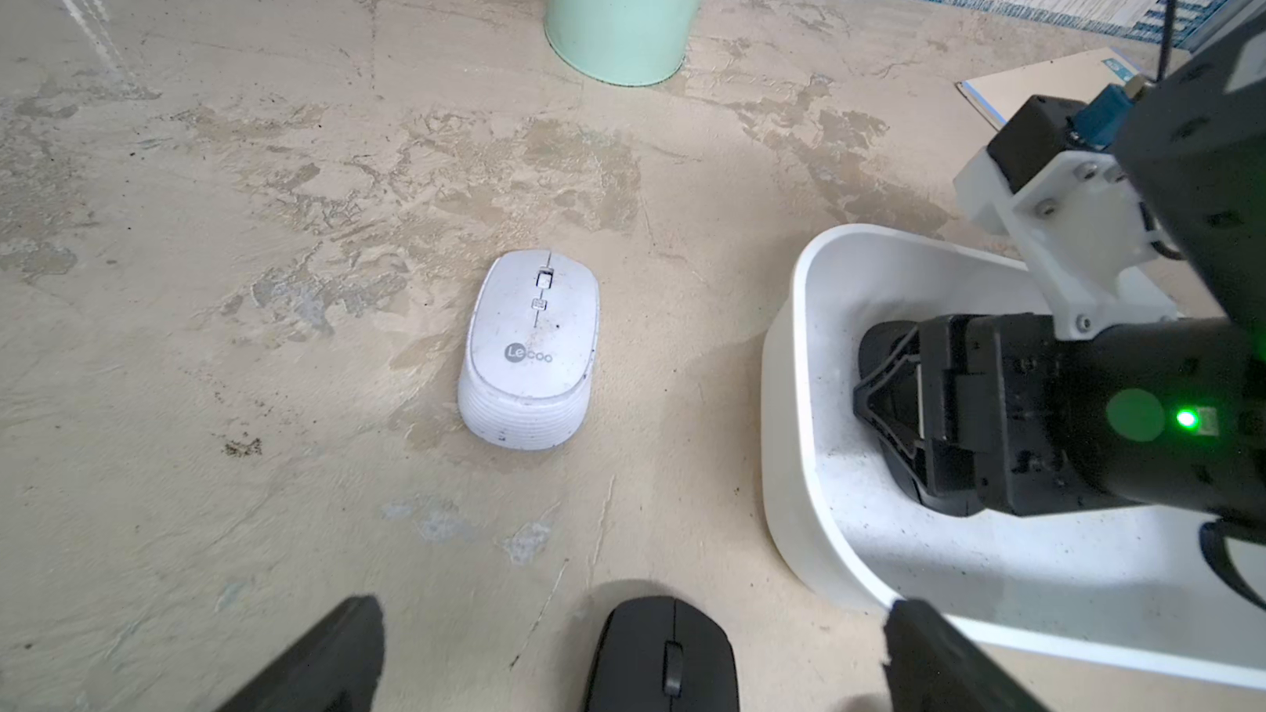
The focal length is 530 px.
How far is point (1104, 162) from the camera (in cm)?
18.8
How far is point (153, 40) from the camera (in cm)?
30.2
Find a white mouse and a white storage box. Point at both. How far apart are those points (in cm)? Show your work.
White mouse: at (535, 322), depth ≈ 23.2 cm
White storage box: at (1089, 586), depth ≈ 25.5 cm
Offset in the image plane ≈ 29.0 cm
Depth offset = 25.5 - 23.2 = 2.3 cm
Total distance = sqrt(offset in the image plane^2 + depth offset^2) = sqrt(29.0^2 + 2.3^2) = 29.1 cm
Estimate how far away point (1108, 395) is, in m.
0.169
